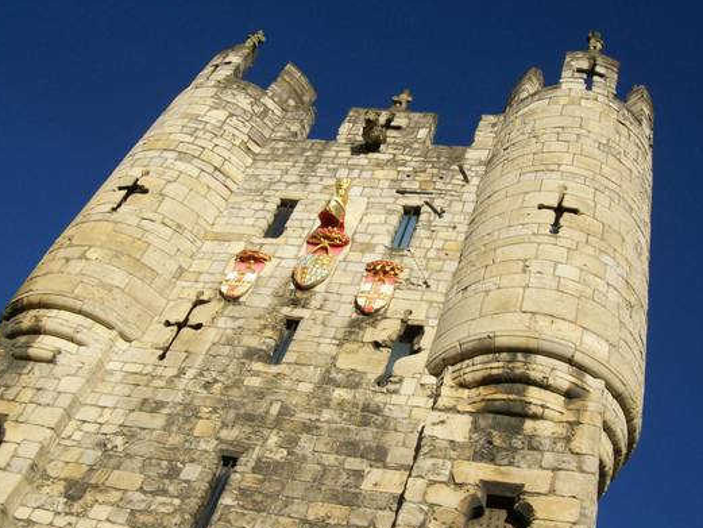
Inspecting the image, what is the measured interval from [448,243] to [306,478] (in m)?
4.00

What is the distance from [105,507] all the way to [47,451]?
3.53ft

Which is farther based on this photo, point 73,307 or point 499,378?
point 73,307

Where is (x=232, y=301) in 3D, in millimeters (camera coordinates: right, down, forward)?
(-1516, 483, 10618)

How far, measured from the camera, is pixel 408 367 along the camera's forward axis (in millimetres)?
9265

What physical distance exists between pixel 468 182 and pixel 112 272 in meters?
5.09

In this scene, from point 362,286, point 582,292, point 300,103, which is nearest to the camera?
point 582,292

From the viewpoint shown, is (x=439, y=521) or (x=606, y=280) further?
(x=606, y=280)

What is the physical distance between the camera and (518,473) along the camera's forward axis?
24.2 ft

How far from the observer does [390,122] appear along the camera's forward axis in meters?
13.7

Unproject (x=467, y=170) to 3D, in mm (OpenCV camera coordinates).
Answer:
(1702, -1365, 12227)

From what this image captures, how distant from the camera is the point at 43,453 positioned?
29.0 ft

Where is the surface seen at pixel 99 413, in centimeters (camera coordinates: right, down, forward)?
(-285, 169, 936)

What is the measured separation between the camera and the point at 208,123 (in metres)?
12.9

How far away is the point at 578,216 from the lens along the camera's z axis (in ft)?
32.1

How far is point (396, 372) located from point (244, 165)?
513 centimetres

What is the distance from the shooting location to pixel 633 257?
32.6 ft

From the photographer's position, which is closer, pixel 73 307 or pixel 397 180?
pixel 73 307

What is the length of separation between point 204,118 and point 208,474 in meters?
6.37

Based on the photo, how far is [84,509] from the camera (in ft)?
27.5

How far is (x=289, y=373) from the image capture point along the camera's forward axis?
9474 millimetres

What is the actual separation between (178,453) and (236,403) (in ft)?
2.76

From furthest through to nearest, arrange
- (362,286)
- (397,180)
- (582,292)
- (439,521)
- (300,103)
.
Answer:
(300,103), (397,180), (362,286), (582,292), (439,521)
